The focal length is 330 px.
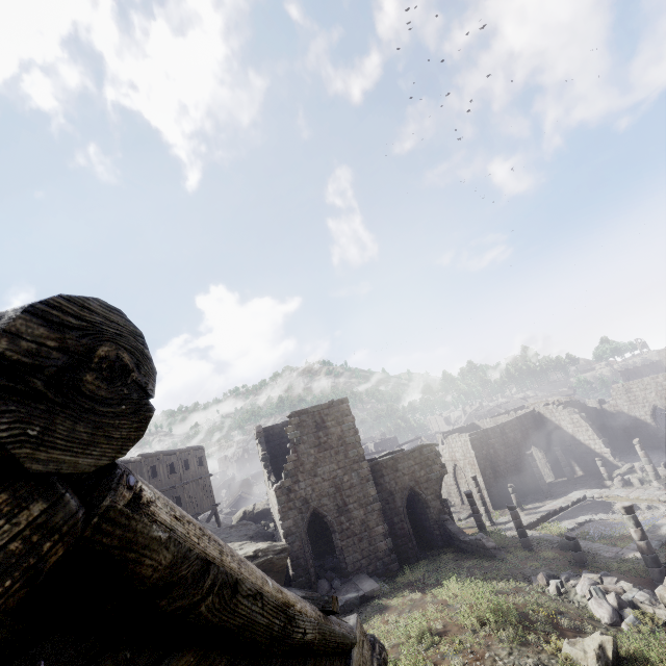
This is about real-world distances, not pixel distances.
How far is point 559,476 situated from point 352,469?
86.8 feet

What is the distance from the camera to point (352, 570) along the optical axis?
18859 millimetres

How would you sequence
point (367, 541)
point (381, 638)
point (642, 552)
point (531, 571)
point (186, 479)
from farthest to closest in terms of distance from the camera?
1. point (186, 479)
2. point (367, 541)
3. point (531, 571)
4. point (642, 552)
5. point (381, 638)

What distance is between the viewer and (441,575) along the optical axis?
17.1m

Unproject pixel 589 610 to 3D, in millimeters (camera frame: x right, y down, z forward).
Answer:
(9521, 10293, 12359)

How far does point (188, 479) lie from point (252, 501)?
42776 millimetres

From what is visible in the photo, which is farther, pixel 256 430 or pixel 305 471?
pixel 256 430

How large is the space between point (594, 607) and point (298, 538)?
43.8 feet

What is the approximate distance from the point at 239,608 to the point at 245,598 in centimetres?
5

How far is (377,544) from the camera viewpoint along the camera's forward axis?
19641 mm

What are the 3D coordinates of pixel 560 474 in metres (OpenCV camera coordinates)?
(23.43, 14.53, 34.31)

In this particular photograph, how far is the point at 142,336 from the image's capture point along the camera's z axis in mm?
1026

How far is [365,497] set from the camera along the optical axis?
20469 millimetres

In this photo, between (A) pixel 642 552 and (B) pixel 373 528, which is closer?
(A) pixel 642 552

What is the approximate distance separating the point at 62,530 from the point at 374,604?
19410mm

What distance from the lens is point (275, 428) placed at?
25922 mm

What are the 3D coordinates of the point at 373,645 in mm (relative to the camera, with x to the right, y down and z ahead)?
(524, 4094, 4359)

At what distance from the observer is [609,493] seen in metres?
25.5

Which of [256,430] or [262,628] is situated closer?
[262,628]

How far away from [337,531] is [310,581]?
2.78 m

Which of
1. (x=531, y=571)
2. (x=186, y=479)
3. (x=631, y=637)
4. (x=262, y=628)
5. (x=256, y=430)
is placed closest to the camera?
(x=262, y=628)

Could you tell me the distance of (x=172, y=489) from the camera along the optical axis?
2747 centimetres

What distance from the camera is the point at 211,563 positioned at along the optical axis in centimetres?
134
